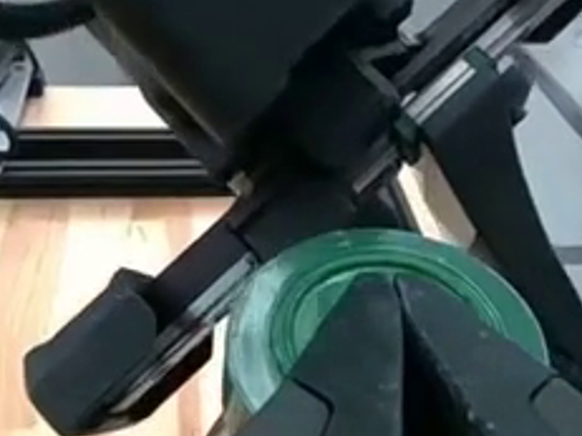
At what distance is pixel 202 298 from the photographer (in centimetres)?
19.0

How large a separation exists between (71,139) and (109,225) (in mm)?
103

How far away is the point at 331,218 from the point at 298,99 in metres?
0.026

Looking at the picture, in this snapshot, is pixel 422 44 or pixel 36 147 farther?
pixel 36 147

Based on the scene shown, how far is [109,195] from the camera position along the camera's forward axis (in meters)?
0.644

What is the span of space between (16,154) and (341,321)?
2.016ft

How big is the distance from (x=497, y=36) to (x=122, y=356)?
0.360ft

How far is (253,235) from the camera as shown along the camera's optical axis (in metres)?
0.185

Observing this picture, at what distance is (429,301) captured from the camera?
0.313 ft

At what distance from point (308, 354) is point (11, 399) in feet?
1.400

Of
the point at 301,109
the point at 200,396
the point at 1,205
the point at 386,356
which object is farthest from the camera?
the point at 1,205

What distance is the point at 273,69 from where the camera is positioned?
0.156m

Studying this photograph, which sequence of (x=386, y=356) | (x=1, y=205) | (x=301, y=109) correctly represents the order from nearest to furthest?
1. (x=386, y=356)
2. (x=301, y=109)
3. (x=1, y=205)

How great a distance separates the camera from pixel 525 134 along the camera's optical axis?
231.7cm

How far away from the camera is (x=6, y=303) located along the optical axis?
53.3 cm

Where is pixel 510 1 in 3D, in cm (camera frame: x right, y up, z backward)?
(5.1, 5.0, -18.6)

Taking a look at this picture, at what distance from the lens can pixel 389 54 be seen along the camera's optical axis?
6.96 inches

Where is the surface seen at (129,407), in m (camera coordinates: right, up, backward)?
(-0.037, -0.043, -0.190)

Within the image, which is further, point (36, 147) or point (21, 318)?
point (36, 147)

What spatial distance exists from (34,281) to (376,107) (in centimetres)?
43.0

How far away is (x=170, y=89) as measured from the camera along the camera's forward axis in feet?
0.543

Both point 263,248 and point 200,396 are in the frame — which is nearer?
point 263,248

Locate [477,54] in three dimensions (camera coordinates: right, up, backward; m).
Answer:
(0.041, 0.036, -0.178)
